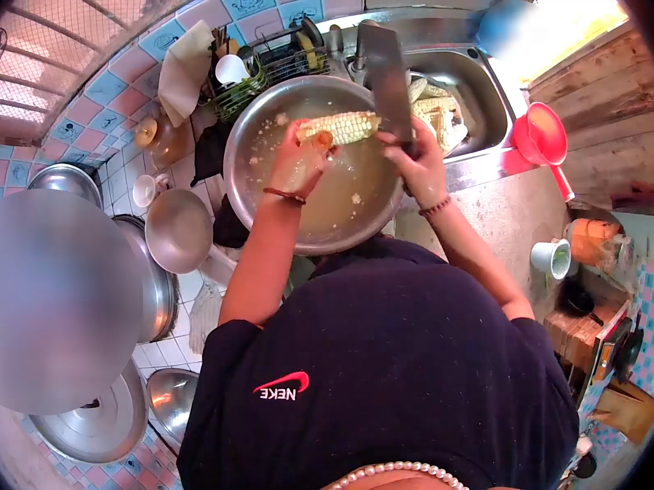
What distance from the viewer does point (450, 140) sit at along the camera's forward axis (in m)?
0.589

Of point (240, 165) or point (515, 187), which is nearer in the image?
point (240, 165)

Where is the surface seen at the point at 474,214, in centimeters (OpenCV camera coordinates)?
(88.2, -18.2, 131.6)

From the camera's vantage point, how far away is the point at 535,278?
1322 mm

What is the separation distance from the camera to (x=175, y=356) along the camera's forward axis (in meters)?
0.668

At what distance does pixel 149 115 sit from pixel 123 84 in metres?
0.152

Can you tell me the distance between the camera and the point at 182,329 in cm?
65.4

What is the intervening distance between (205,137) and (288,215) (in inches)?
17.02

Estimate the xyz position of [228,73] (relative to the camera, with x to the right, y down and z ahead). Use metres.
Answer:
(-0.198, -0.354, 0.401)

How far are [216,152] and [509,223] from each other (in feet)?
5.340

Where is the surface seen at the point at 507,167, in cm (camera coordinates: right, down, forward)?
(52.4, -22.2, 56.5)

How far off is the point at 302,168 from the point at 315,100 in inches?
10.85

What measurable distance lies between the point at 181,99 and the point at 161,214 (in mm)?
309

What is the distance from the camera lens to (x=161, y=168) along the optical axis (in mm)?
541

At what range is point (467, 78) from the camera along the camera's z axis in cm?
66.5

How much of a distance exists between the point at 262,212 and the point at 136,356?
32.61 inches

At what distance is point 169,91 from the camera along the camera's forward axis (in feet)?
1.202

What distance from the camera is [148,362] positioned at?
0.669m

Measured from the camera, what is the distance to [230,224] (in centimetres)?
65.3
